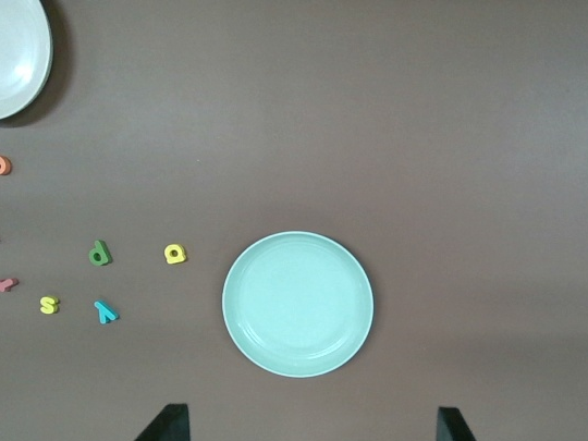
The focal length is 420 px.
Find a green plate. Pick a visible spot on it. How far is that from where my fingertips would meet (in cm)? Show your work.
Where the fingertips would meet: at (316, 416), depth ≈ 16.4 cm
Green plate: at (296, 304), depth ≈ 57.2 cm
Forward = object depth - fingertip depth = 57.2 - 16.4 = 40.8 cm
Right of the fingertips ≈ -5.4 cm
Down from the fingertips ≈ -0.4 cm
Straight-line distance = sqrt(forward^2 + right^2 + down^2) = sqrt(40.8^2 + (-5.4)^2 + (-0.4)^2) = 41.2 cm
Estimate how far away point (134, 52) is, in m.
0.527
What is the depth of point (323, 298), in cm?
56.9
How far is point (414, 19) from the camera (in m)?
0.507
